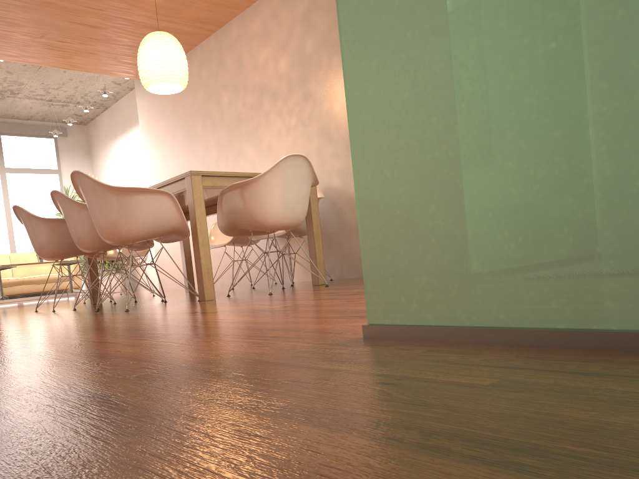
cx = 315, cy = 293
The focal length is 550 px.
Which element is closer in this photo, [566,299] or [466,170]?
[566,299]

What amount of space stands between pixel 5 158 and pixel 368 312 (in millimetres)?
10985

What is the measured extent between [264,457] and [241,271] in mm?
5774

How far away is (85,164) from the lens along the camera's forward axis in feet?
36.3

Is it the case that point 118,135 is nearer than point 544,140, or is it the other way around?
point 544,140

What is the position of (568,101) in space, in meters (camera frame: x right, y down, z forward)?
(0.37, -0.28, 0.81)

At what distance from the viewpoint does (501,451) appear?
45cm

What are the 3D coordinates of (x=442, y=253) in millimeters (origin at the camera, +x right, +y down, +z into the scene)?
(232, -72, 1004)

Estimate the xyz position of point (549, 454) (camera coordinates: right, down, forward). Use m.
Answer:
(0.18, 0.13, 0.43)

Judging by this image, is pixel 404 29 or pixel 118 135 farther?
pixel 118 135

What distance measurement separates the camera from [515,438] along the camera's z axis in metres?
0.48

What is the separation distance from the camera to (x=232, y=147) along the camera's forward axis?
6047 millimetres

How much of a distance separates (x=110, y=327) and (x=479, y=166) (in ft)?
5.51

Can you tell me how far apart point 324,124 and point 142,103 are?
377 cm

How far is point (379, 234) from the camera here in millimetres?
1114

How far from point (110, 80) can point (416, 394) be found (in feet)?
31.1

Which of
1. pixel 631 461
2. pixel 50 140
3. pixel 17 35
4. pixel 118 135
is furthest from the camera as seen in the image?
pixel 50 140

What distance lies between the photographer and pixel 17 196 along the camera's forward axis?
1025 cm

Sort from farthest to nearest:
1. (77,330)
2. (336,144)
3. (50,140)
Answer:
(50,140) → (336,144) → (77,330)

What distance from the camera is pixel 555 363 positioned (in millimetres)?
746

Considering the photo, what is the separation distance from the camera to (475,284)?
960 mm

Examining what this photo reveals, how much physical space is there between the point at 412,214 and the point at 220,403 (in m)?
0.54

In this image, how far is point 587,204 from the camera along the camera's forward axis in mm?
804
